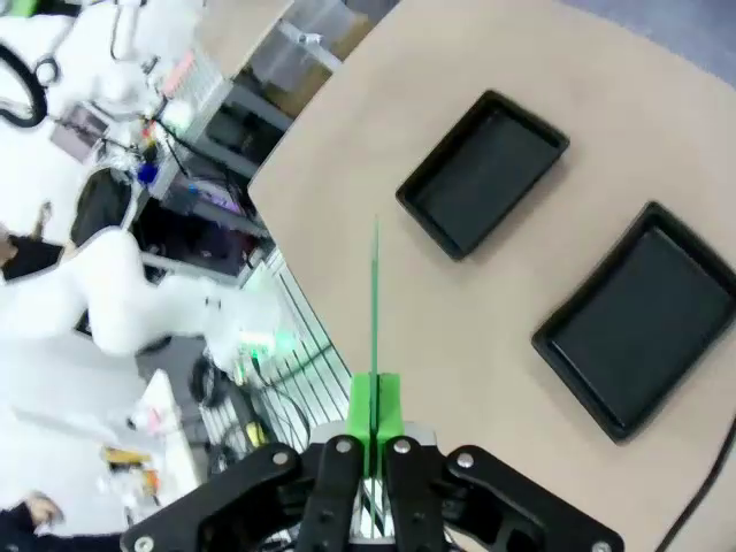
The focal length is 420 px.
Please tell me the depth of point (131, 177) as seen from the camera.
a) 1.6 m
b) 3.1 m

a

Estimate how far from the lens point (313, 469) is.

0.1 m

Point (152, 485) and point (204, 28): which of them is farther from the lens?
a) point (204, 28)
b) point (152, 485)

a

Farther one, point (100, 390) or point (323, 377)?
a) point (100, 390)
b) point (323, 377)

a

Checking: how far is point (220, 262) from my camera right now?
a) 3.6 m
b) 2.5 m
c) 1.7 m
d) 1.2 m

b

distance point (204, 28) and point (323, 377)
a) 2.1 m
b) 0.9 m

a

